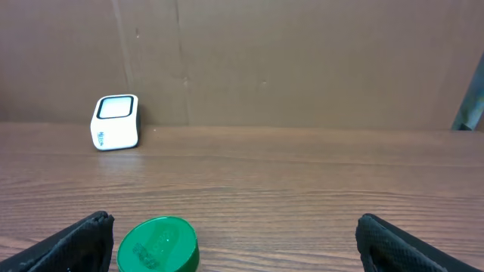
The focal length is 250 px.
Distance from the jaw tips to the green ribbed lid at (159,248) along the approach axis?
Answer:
7.5cm.
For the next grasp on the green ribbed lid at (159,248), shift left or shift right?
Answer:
Left.
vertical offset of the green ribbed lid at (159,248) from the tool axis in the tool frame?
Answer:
10.1cm down.
